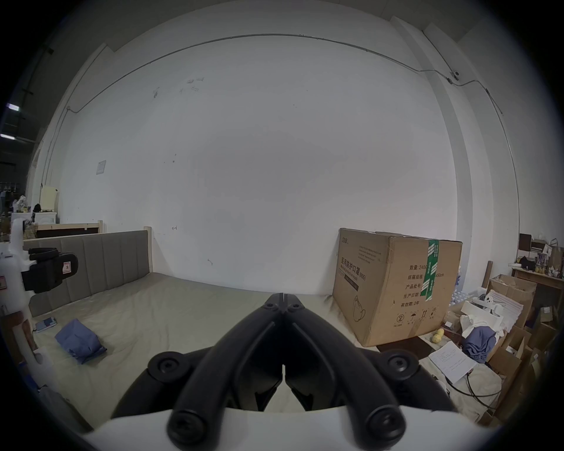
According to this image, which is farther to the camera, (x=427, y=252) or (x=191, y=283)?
(x=191, y=283)

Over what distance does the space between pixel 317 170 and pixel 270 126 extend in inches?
19.24

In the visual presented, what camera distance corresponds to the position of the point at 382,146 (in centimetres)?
111.9

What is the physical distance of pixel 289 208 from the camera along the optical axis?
3.772 feet

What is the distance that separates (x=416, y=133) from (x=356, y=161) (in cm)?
84.4

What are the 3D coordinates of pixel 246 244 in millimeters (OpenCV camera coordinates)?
(-252, 133, 1157)

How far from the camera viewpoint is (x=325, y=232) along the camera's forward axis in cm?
115.4

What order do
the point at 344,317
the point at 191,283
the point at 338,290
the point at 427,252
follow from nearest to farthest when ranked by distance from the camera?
1. the point at 427,252
2. the point at 344,317
3. the point at 338,290
4. the point at 191,283

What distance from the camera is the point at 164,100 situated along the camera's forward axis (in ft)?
3.642

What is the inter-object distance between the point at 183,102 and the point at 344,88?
150.3 cm

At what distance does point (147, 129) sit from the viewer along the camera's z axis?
3.677 feet

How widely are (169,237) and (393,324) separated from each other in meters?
1.554

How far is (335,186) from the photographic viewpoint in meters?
1.140

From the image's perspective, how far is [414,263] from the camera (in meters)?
0.527

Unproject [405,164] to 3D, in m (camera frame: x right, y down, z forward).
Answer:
(1.067, -0.525, 1.119)

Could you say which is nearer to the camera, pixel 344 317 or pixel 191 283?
pixel 344 317

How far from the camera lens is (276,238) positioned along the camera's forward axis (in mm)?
1156

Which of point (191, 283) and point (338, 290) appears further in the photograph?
point (191, 283)

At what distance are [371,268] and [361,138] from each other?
3.394 feet

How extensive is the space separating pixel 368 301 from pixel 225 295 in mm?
842

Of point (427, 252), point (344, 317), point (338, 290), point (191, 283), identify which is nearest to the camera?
point (427, 252)

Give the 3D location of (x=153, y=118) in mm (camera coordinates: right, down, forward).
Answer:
(-1288, -1080, 1116)

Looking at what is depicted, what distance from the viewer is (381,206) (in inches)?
44.93
